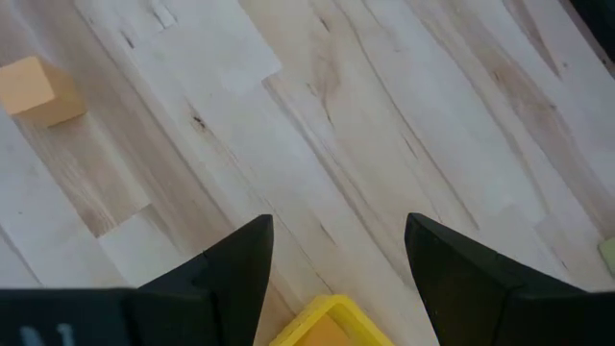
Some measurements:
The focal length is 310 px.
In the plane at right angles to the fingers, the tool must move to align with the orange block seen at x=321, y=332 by 0.5 cm left and 11.5 cm down.
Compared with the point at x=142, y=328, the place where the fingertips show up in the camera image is higher.
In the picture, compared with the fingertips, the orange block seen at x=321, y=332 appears lower.
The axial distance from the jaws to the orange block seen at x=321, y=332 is 6.1 cm.
